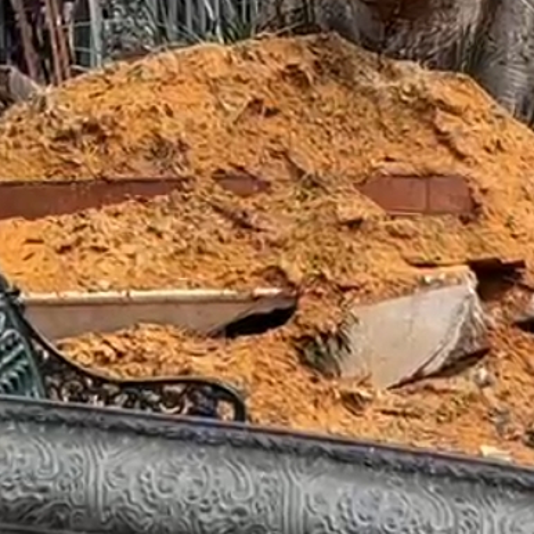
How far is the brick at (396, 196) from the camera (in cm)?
700.8
